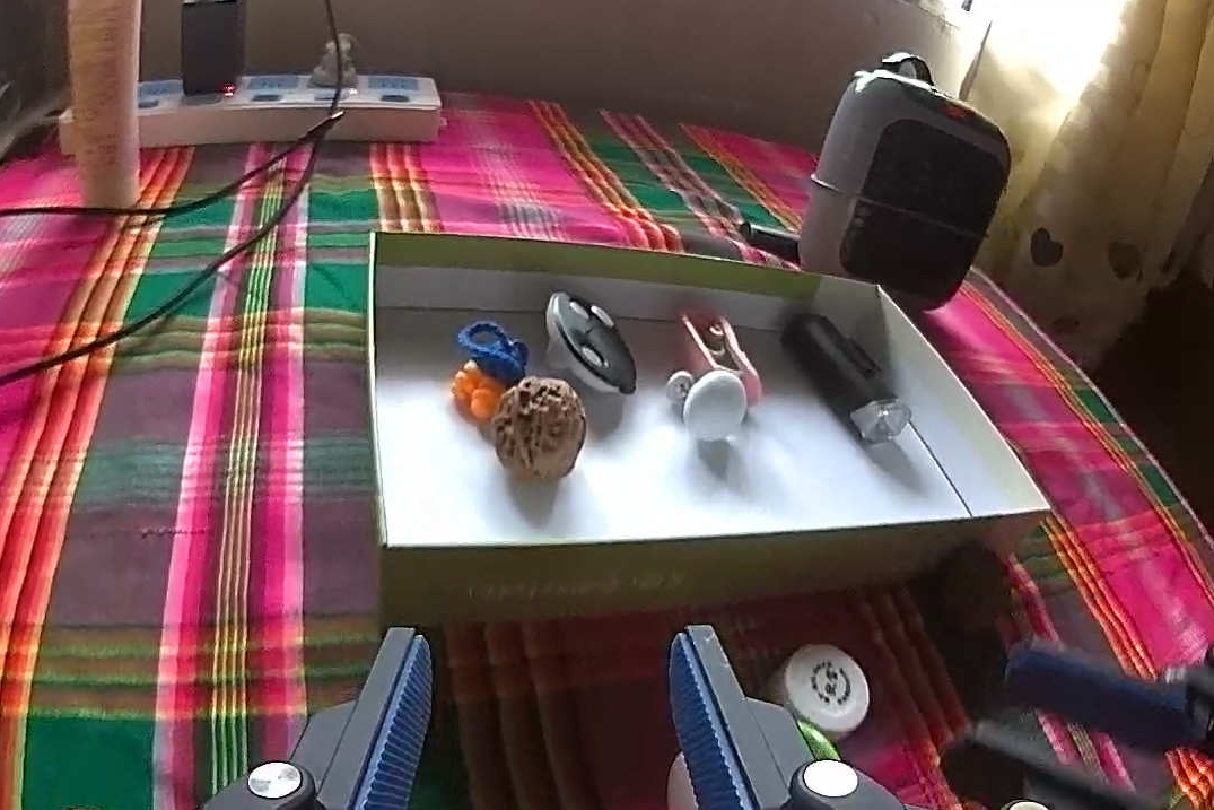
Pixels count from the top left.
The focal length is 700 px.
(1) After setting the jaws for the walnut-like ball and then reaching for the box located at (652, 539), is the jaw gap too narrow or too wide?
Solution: Too narrow
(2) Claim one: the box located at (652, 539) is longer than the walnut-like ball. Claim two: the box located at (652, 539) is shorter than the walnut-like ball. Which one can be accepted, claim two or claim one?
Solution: Claim one
